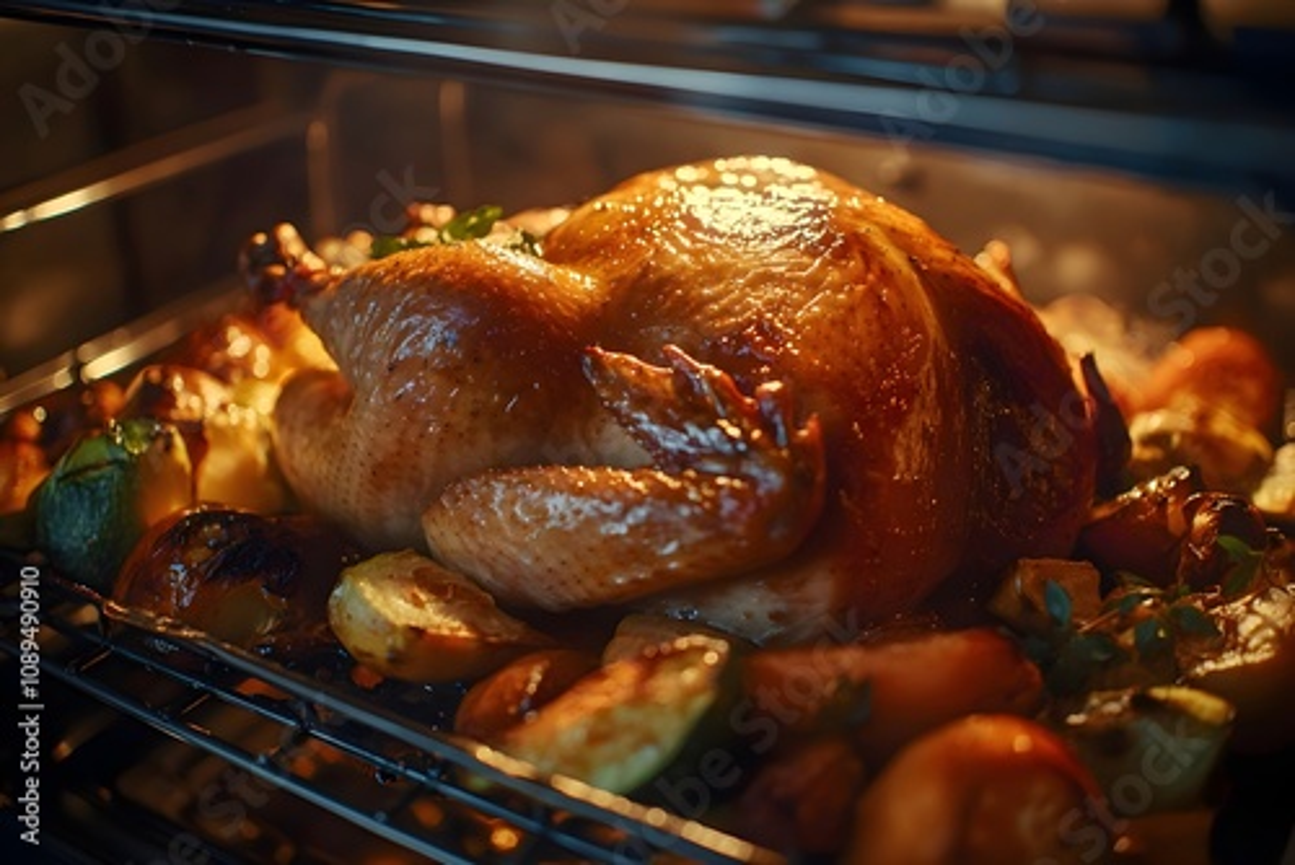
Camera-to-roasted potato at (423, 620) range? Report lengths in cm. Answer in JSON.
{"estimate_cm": 61}
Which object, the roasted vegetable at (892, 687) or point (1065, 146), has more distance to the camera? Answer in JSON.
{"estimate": "roasted vegetable at (892, 687)"}
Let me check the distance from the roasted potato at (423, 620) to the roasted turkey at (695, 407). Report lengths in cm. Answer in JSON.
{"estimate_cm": 10}
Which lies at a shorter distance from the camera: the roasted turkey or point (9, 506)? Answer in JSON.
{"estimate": "roasted turkey"}
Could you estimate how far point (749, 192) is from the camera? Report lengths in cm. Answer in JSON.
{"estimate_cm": 66}
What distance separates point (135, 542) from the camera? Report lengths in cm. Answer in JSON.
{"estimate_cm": 67}
